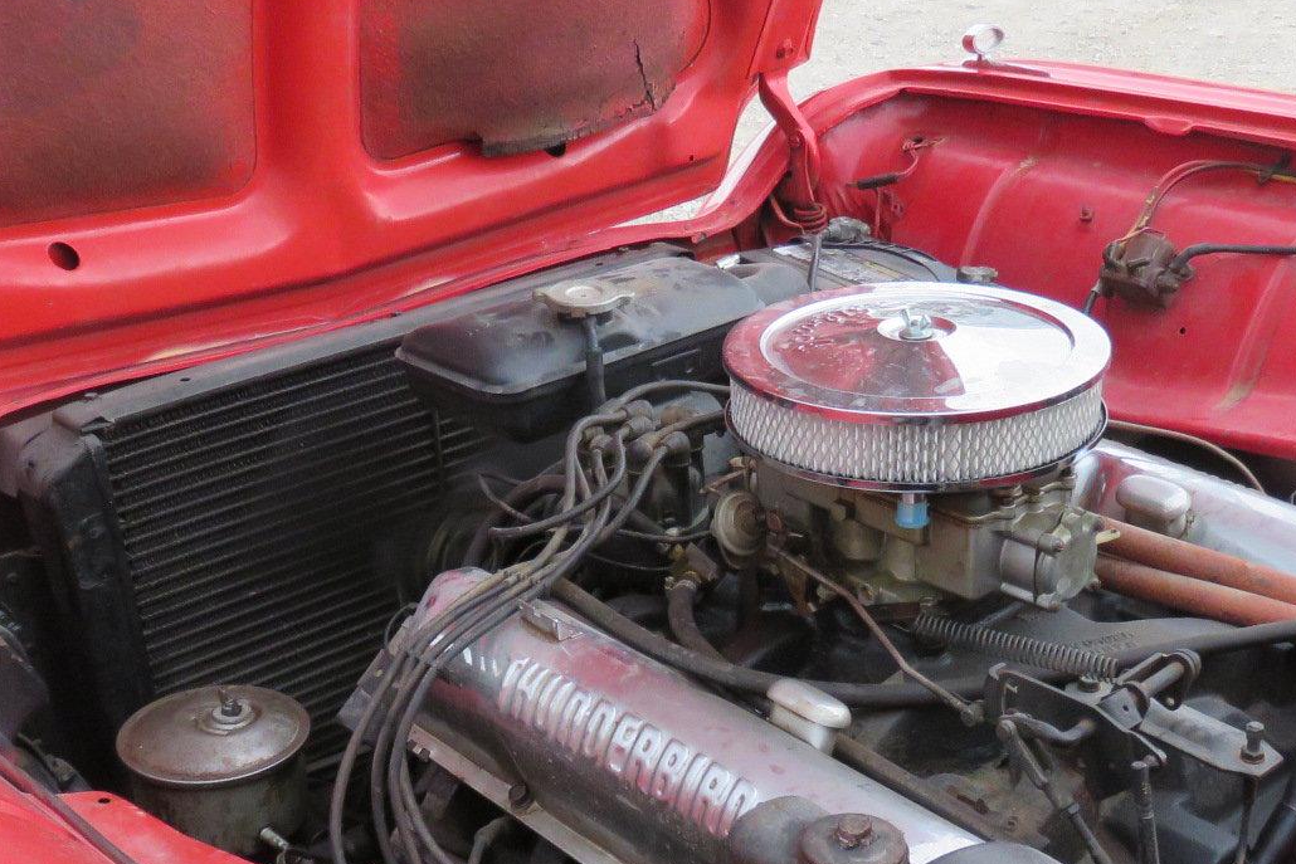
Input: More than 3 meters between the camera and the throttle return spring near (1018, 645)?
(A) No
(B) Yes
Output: (A) No
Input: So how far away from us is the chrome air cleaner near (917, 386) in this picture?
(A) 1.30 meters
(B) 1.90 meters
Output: (A) 1.30 meters
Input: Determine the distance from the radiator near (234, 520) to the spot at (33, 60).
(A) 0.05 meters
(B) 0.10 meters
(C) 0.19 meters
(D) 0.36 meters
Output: (D) 0.36 meters
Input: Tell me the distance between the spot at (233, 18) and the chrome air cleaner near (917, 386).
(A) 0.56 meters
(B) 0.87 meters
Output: (A) 0.56 meters
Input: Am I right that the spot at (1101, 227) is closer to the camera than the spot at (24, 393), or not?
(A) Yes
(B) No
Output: (B) No
